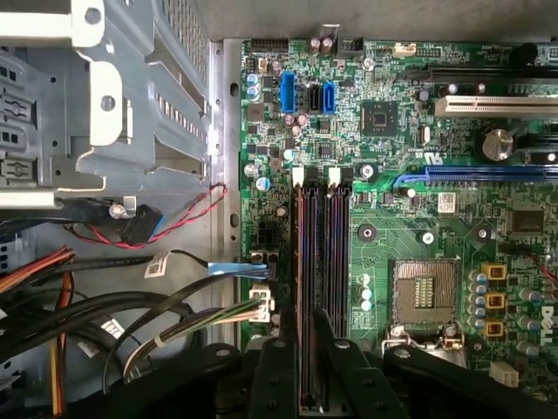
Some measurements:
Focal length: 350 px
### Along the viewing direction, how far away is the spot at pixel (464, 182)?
The distance from the camera to the spot at pixel (464, 182) is 21.9 cm.

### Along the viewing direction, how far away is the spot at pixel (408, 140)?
The distance from the camera to the spot at pixel (408, 140) is 21.7 cm.

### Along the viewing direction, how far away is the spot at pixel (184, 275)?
The distance from the camera to the spot at pixel (184, 275) is 22.9 cm.

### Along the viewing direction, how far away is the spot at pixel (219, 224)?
The distance from the camera to the spot at pixel (219, 224) is 22.8 cm.

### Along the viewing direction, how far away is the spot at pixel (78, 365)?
The distance from the camera to the spot at pixel (78, 365) is 22.8 cm.

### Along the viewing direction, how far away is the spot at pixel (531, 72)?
The distance from the camera to the spot at pixel (531, 72) is 21.0 cm.

